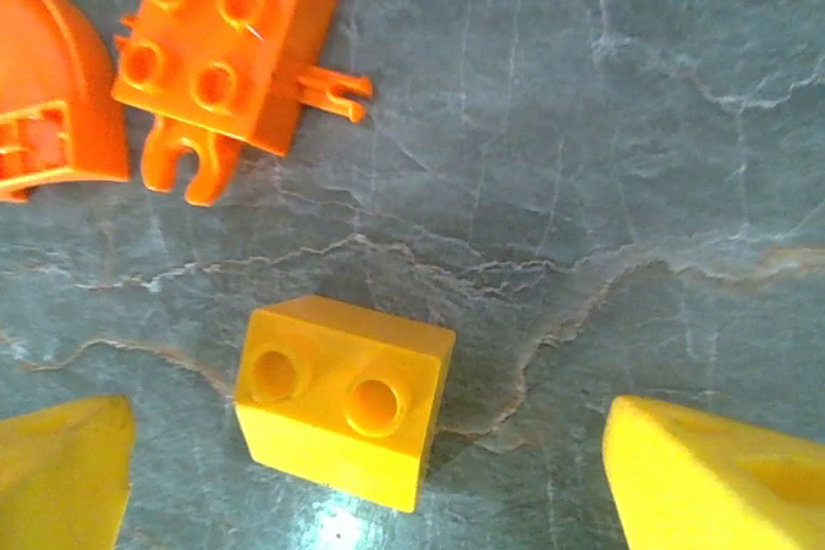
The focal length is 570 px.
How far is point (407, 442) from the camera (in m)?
0.083
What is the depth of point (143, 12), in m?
0.110
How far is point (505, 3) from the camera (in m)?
0.113
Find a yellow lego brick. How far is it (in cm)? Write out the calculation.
Pixel: (339, 389)
Opposite edges: (240, 373), (434, 422)
Apparent size = √((434 - 240)² + (422 - 373)²) = 200 px
Real size ≈ 3.1 cm
Depth = focal length · real size / apparent size = 570 · 3.1 / 200 = 8.8 cm
